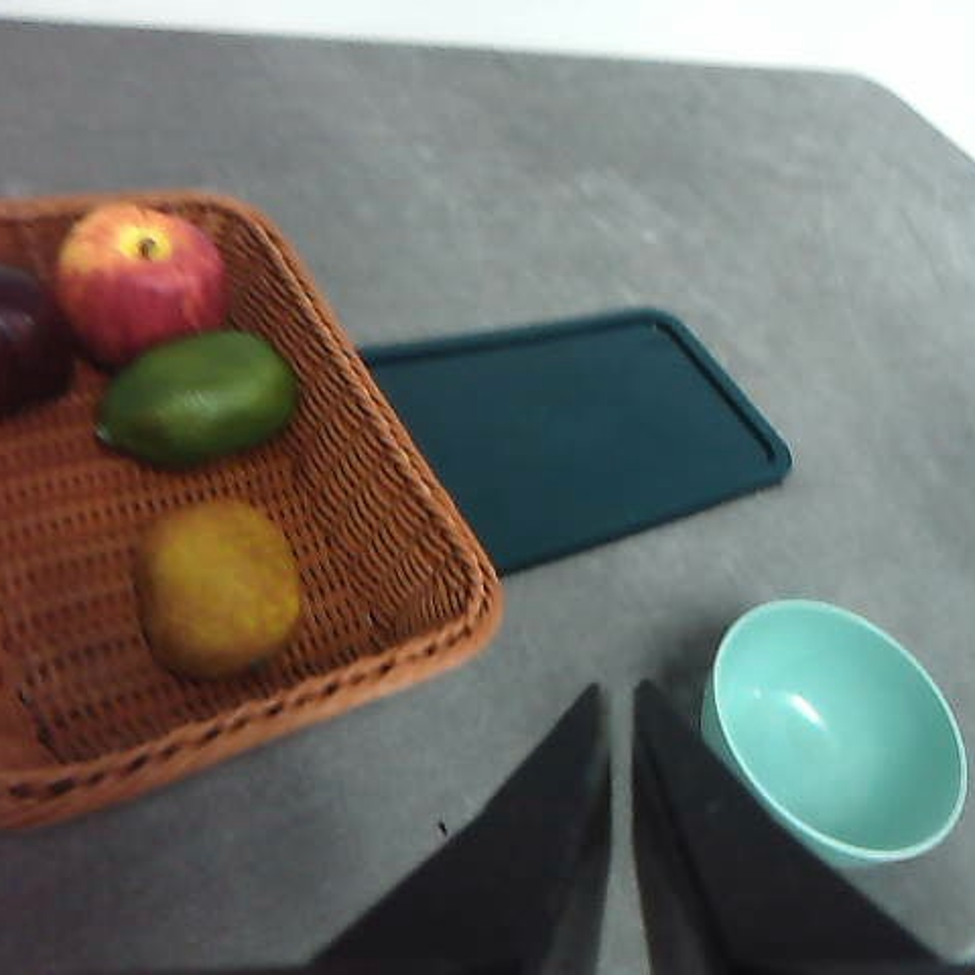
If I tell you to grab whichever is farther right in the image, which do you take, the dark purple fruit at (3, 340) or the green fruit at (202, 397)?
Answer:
the green fruit
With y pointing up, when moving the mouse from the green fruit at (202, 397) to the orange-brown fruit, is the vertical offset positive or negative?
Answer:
negative
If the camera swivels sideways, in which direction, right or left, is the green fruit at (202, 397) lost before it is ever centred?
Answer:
right
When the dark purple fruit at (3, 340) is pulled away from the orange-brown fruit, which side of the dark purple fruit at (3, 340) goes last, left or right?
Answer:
right
